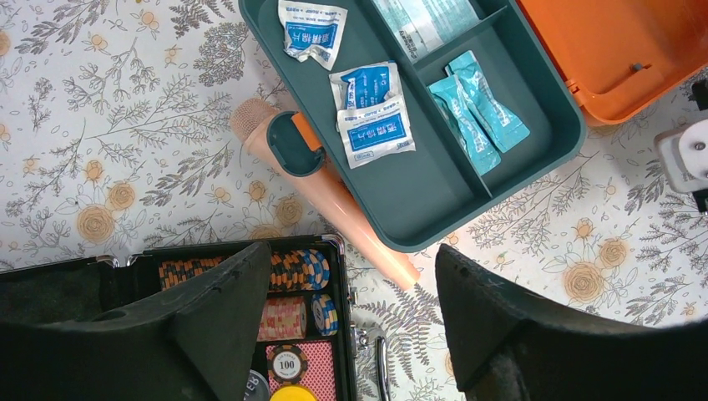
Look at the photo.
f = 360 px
How much farther the spot at pixel (x=380, y=307) is than the orange plastic medicine kit at (x=434, y=192) from the camera: 10.9 centimetres.
The actual distance between the spot at pixel (x=212, y=363) and the orange plastic medicine kit at (x=434, y=192) is close to 20.2 centimetres.
The distance from the camera to the spot at pixel (x=603, y=148) is 36.1 centimetres.
Between the spot at pixel (x=193, y=151) and the spot at pixel (x=257, y=247), the object deeper in the scene is the spot at pixel (x=193, y=151).
The spot at pixel (x=437, y=150) has a depth from the camera of 26.0 centimetres.
Of the spot at pixel (x=284, y=301) and the spot at pixel (x=212, y=363), the more remote from the camera is the spot at pixel (x=284, y=301).
The distance from the spot at pixel (x=603, y=148) to the spot at pixel (x=257, y=247) is 37.5 centimetres.
